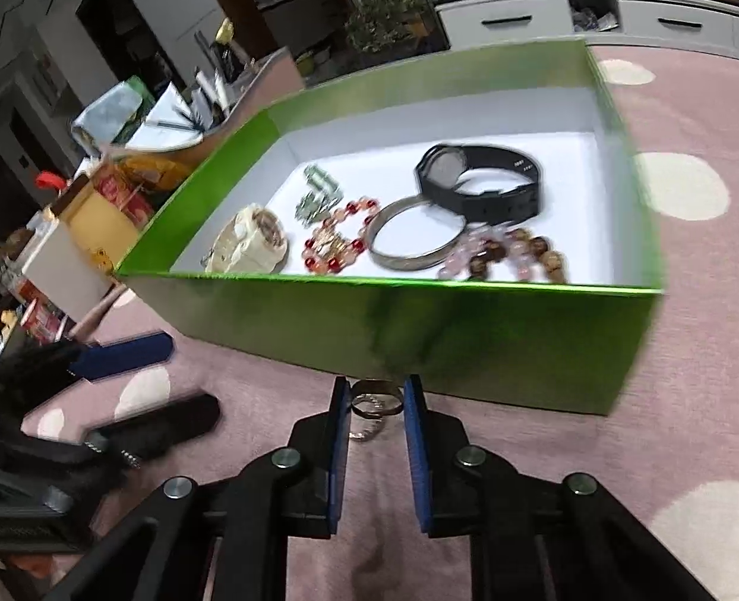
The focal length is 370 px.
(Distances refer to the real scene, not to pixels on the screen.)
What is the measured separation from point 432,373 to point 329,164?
0.816 ft

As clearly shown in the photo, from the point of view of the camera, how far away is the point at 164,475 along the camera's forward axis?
0.573ft

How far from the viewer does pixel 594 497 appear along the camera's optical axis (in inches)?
2.35

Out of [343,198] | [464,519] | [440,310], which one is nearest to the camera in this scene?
[464,519]

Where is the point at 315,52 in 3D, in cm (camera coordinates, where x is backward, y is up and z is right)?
(-281.6, 230.7, -51.9)

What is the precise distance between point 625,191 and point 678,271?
0.067 m

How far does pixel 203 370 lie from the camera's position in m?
0.216

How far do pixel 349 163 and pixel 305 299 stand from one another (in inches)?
8.68

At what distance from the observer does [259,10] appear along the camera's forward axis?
213.5 cm

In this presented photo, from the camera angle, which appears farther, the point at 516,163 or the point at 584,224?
the point at 516,163

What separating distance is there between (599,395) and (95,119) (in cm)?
71.8

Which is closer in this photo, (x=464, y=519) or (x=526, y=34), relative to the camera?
(x=464, y=519)

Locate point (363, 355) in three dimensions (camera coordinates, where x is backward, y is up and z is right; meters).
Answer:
(-0.137, -0.021, -0.002)

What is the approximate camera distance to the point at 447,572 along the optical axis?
10.0 centimetres

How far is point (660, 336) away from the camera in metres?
0.116

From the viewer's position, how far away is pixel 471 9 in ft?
3.918

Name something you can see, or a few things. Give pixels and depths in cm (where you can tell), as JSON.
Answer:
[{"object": "black watch", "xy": [480, 175], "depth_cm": 22.2}, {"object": "silver bangle", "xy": [411, 234]}, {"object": "small ring", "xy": [376, 404]}, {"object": "cream bracelet", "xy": [248, 246]}, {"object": "green box", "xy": [445, 335], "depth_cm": 10.2}]

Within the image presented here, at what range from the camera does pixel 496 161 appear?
0.671 feet
